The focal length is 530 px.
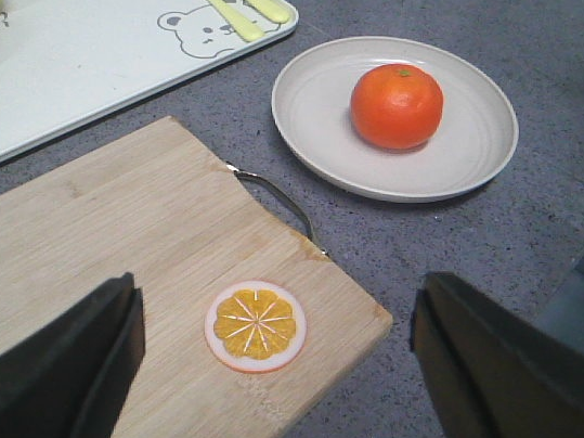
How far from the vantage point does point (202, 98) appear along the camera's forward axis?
0.468 m

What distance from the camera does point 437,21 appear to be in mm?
574

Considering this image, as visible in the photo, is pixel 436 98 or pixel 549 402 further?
pixel 436 98

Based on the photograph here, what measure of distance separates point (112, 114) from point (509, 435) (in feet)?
1.396

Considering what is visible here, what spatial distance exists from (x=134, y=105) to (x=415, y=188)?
0.248 metres

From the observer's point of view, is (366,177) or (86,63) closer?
(366,177)

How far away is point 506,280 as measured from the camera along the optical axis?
0.368m

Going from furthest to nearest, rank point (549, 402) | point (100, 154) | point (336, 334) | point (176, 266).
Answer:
point (100, 154) → point (176, 266) → point (336, 334) → point (549, 402)

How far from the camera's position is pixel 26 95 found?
449 millimetres

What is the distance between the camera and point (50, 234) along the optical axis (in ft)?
1.139

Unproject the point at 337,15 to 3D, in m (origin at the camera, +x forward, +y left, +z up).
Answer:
(0.571, -0.050, 0.222)

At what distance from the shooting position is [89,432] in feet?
0.299

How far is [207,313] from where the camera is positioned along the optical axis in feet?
1.039

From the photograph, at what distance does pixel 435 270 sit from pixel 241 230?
0.135 meters

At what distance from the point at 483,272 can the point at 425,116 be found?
0.402 feet

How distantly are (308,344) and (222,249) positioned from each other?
0.272ft

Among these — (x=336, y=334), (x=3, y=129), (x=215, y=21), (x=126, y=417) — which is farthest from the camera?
(x=215, y=21)

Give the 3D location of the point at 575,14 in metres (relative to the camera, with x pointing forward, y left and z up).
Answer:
(0.597, -0.319, 0.230)

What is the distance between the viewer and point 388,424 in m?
0.303

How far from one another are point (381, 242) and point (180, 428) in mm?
182

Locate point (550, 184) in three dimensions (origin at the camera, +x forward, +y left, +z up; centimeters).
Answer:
(42.8, -20.5, 2.7)

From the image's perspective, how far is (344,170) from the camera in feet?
1.374

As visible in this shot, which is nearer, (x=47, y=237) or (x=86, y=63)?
(x=47, y=237)
